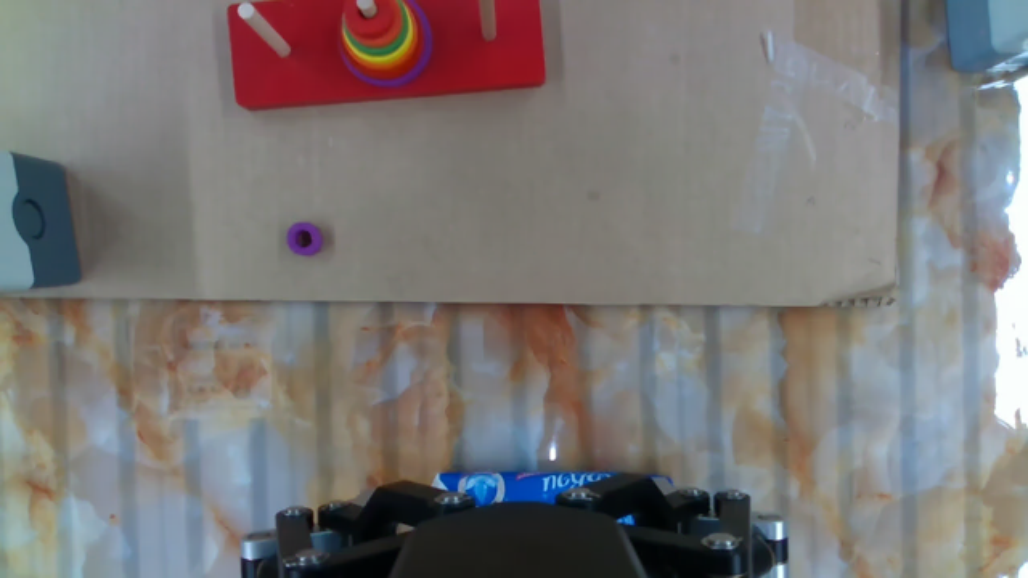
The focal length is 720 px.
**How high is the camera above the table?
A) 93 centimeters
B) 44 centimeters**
B)

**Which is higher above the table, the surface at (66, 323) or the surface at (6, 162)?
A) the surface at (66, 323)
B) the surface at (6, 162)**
B)

